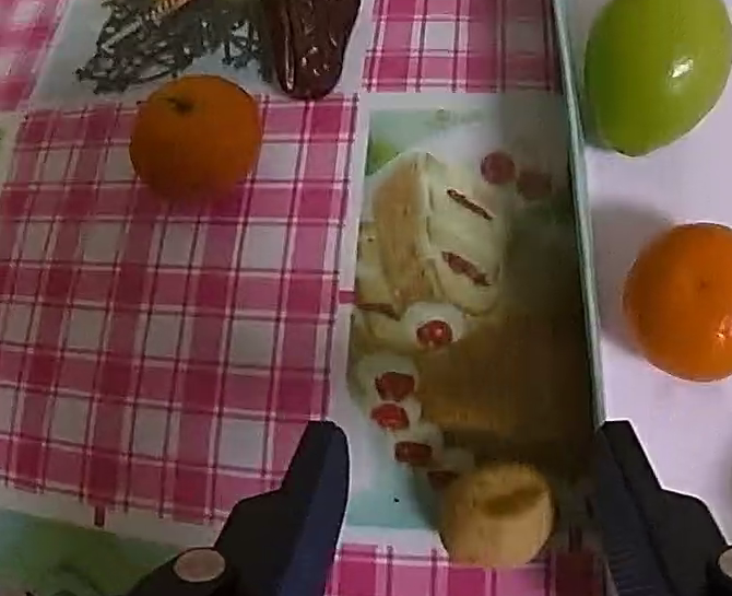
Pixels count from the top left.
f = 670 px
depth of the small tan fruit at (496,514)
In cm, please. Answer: 13.3 centimetres
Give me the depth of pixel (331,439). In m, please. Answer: 0.112 metres
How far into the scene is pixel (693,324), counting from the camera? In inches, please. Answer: 5.1 inches
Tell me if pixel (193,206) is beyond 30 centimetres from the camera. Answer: No
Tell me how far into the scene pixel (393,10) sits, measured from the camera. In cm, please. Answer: 19.9 centimetres
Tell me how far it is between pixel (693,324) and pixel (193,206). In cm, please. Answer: 13.6 centimetres
